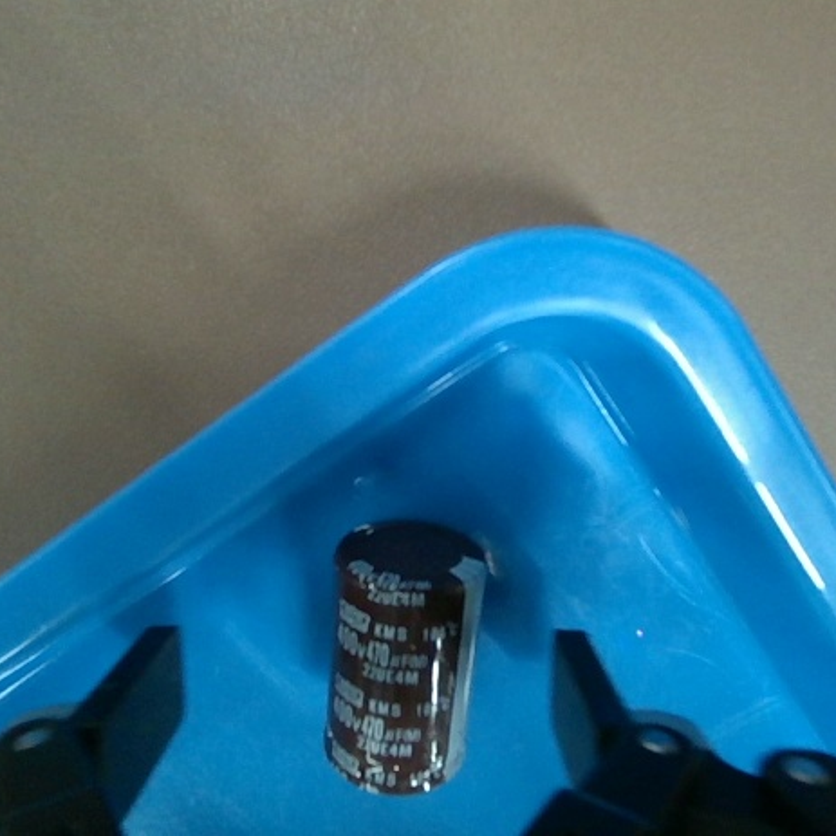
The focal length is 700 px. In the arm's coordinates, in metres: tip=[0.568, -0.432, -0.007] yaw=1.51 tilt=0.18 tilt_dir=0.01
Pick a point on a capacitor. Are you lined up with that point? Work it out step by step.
Capacitor: at (399, 656)
Going straight down, the gripper lands at: (366, 675)
Error right in the image ≈ 0.008 m
Error up in the image ≈ 0.028 m
Image right, in the arm's axes = (cos(yaw), sin(yaw)) = (cos(1.51), sin(1.51)) = (0.061, 0.998)
Image up, in the arm's axes = (-sin(yaw), cos(yaw)) = (-0.998, 0.061)
Move = error right × image right + error up × image up = 0.008 × (0.061, 0.998) + 0.028 × (-0.998, 0.061) = (-0.027, 0.010) m
Goal = tip + move = (0.568, -0.432) + (-0.027, 0.010) = (0.541, -0.422) m
Distance to move = √((-0.027)² + 0.010²) = 0.029 m
Lined up (within 0.02 m)? 0.029 ≥ 0.02, so no
